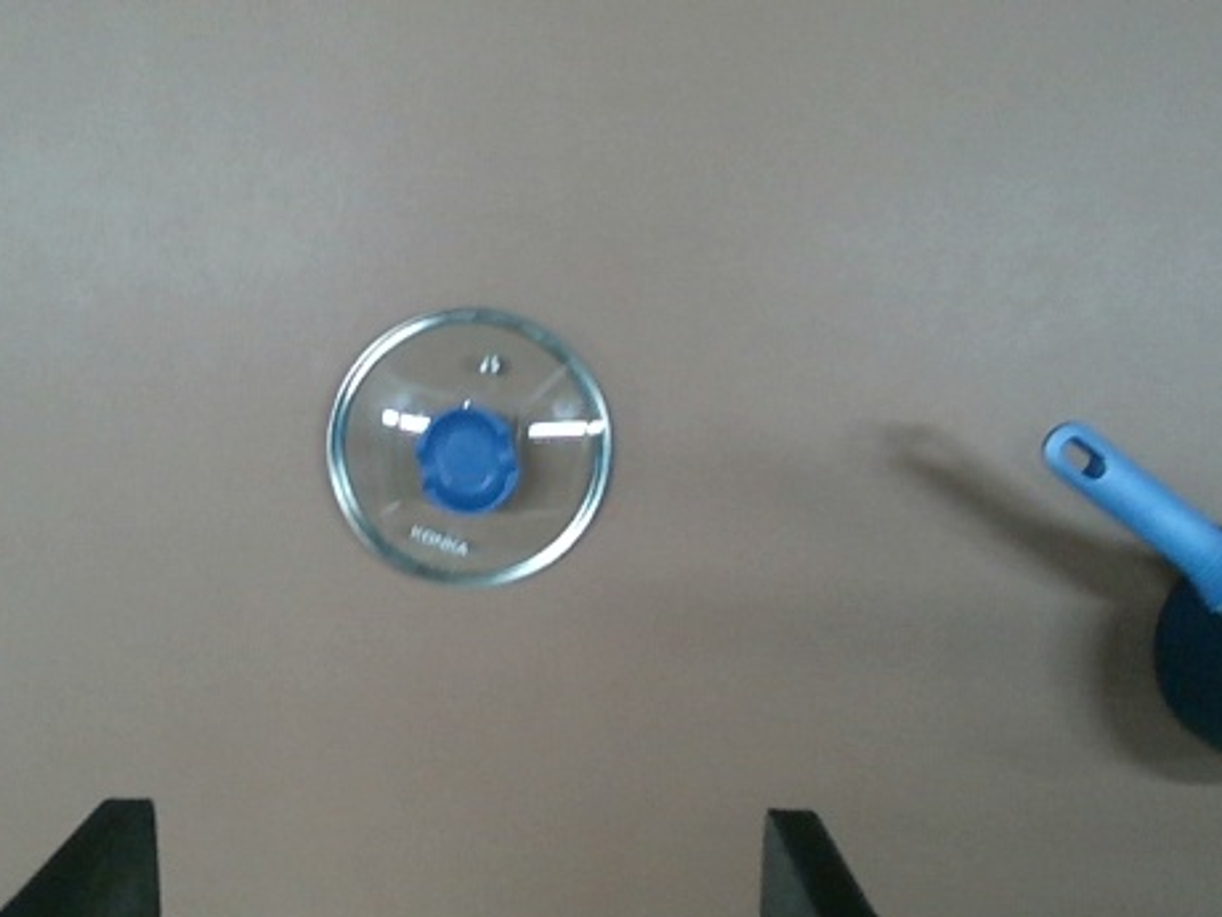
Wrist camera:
Query: narrower than 5 inches, the blue knob?
Result: Yes
